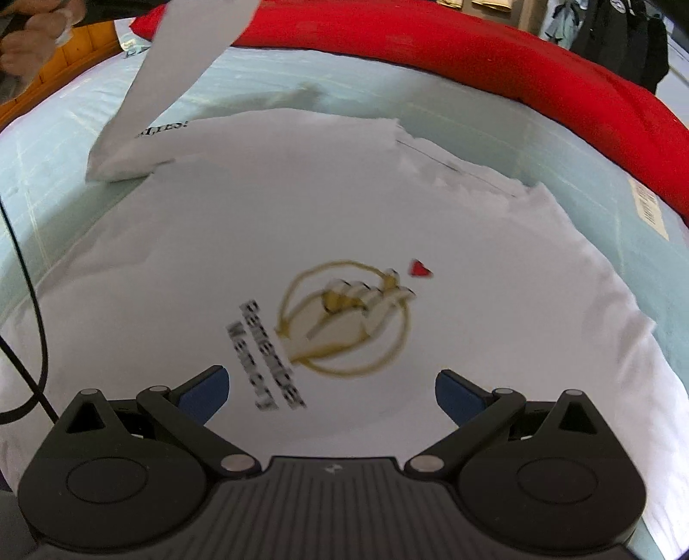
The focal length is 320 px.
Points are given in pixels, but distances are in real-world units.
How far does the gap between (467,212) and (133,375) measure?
0.873 ft

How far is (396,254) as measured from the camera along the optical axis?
210 millimetres

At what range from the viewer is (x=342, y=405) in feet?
0.529

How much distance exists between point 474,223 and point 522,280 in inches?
2.30

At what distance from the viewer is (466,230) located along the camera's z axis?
226 millimetres

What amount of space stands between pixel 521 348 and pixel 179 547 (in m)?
0.201

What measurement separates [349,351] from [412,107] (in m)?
0.336

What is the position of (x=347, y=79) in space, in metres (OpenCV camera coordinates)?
(0.015, -0.320, 0.404)

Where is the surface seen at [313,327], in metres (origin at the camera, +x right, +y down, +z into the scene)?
(-0.014, 0.019, 0.182)

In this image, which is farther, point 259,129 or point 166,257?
point 259,129

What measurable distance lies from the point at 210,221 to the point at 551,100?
1.693 feet

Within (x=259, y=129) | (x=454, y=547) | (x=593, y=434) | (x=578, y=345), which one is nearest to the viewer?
(x=454, y=547)

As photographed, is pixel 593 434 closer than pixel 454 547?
No

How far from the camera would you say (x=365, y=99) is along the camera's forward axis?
0.359 meters

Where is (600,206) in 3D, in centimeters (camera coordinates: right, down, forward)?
(31.3, -10.4, 27.8)

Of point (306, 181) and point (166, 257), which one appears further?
point (306, 181)

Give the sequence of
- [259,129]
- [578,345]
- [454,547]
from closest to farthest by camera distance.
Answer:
[454,547]
[578,345]
[259,129]

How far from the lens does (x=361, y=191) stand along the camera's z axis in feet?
0.800

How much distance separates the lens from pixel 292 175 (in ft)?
0.833

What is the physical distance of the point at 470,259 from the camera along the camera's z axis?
8.31 inches

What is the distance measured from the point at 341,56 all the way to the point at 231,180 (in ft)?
1.394

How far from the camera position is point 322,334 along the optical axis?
18.1 cm

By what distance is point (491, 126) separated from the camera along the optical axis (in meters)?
0.340
